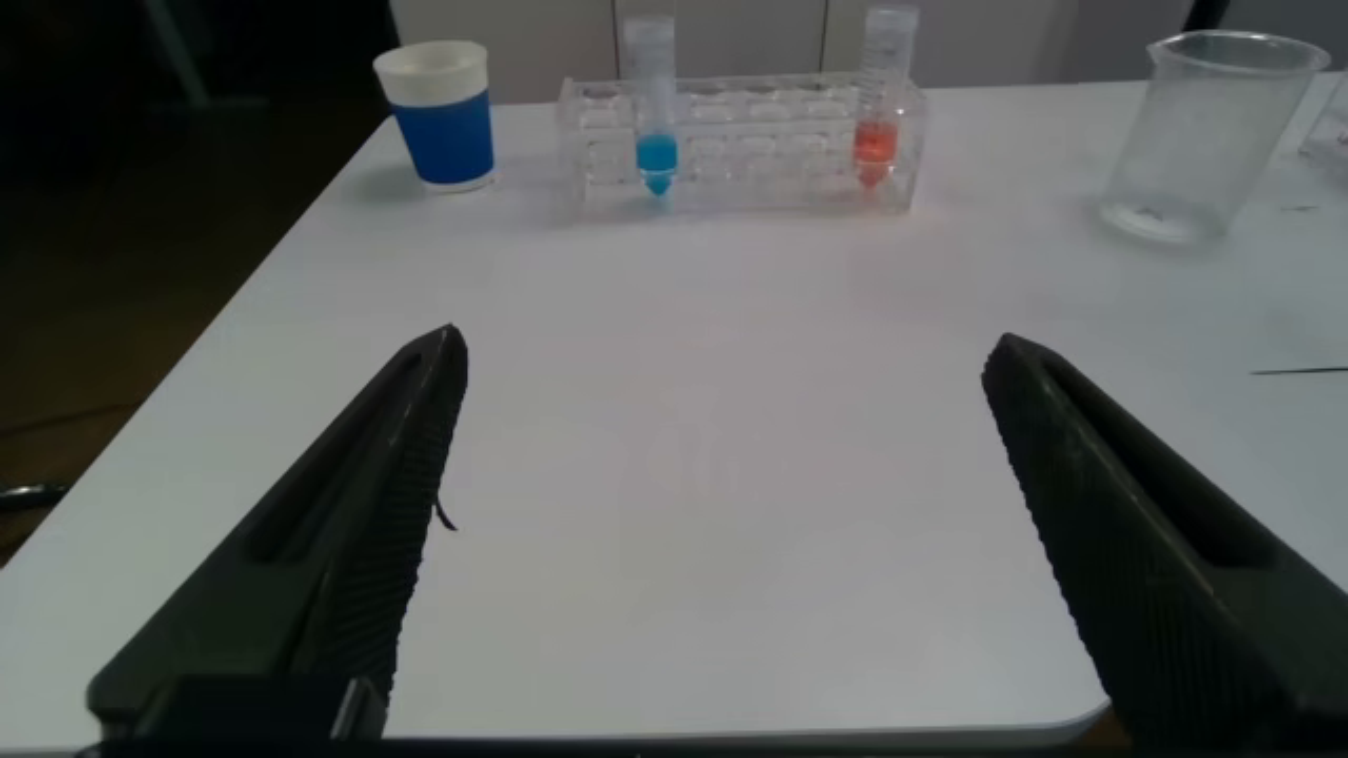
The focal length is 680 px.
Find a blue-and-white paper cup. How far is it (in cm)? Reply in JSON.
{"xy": [432, 72], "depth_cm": 44.9}
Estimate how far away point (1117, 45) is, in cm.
117.6
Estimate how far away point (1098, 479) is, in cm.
8.3
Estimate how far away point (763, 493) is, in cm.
28.8
